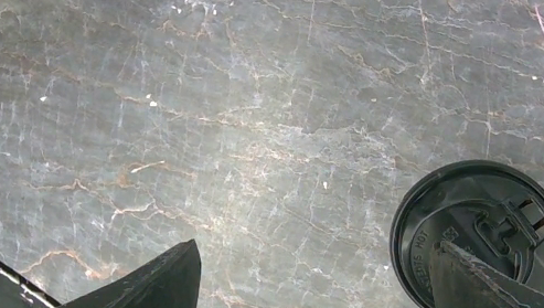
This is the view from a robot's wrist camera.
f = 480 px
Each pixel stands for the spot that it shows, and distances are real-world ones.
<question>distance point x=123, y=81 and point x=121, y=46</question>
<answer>2.9cm</answer>
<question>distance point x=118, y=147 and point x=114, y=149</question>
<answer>0.5cm</answer>
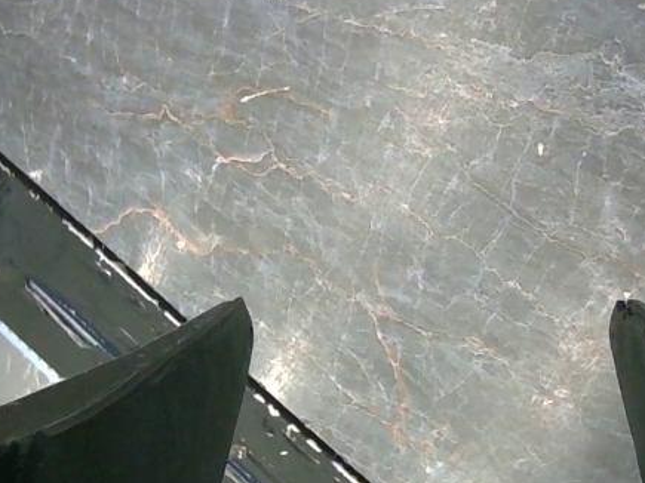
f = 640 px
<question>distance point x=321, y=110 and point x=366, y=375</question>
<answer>15.2cm</answer>
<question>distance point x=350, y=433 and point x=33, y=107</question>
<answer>30.0cm</answer>
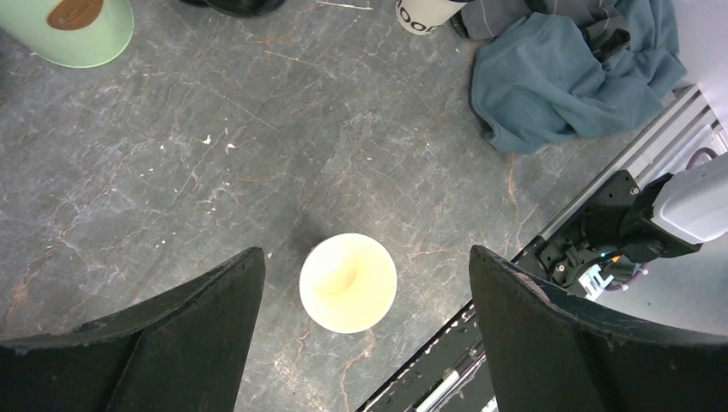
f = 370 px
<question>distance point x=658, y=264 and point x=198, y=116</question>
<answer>67.4cm</answer>
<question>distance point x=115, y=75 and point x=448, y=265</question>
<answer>43.4cm</answer>
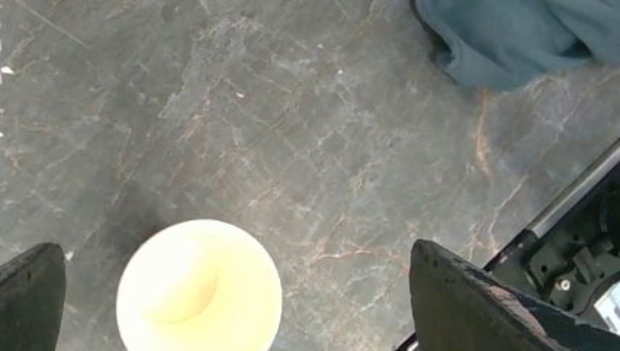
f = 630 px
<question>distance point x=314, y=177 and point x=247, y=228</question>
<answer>6.3cm</answer>
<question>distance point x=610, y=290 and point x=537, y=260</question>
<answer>8.2cm</answer>
